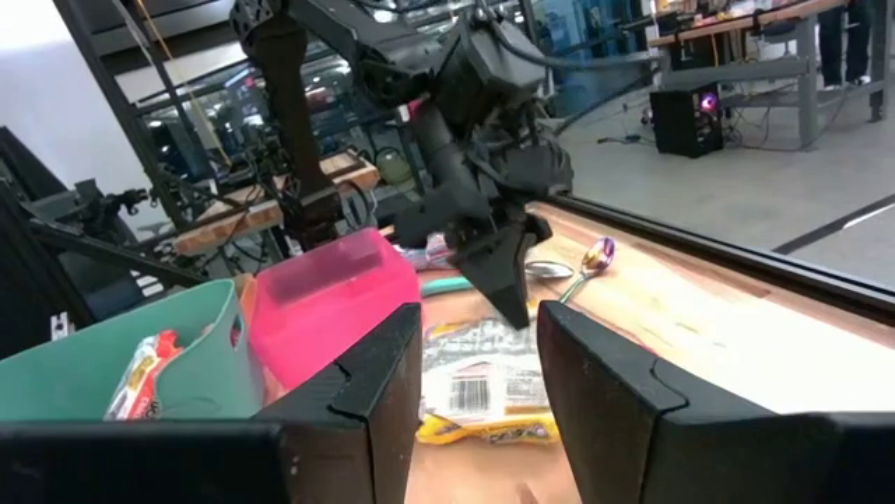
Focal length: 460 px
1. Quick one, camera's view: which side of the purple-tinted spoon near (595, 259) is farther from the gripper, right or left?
right
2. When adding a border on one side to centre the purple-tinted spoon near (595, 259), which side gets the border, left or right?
right
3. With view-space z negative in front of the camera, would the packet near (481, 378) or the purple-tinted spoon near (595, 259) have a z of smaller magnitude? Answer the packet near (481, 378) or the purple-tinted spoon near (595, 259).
the packet
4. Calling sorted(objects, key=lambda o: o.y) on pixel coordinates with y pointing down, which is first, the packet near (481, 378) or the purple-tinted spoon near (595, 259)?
the purple-tinted spoon
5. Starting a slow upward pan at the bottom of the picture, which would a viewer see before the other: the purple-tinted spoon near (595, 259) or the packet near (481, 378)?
the packet
